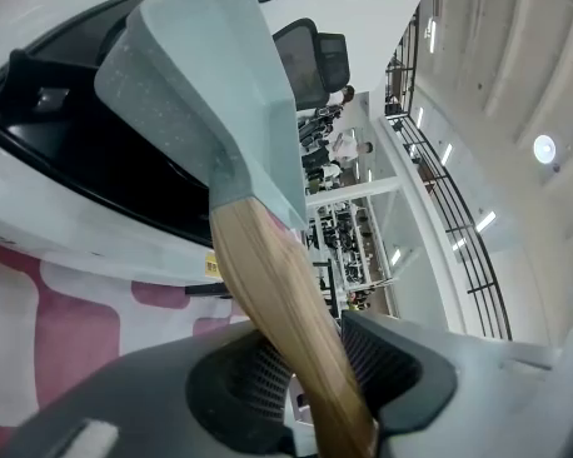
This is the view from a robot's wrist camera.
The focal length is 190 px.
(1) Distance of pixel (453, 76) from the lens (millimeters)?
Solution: ~3695 millimeters
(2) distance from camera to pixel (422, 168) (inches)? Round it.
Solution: ~149 inches
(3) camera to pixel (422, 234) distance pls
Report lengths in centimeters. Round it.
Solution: ~297 centimeters
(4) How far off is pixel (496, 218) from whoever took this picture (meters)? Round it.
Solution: ~3.23 meters
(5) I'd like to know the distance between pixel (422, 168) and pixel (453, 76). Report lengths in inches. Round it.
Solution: ~167 inches
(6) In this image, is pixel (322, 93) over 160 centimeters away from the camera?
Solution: no
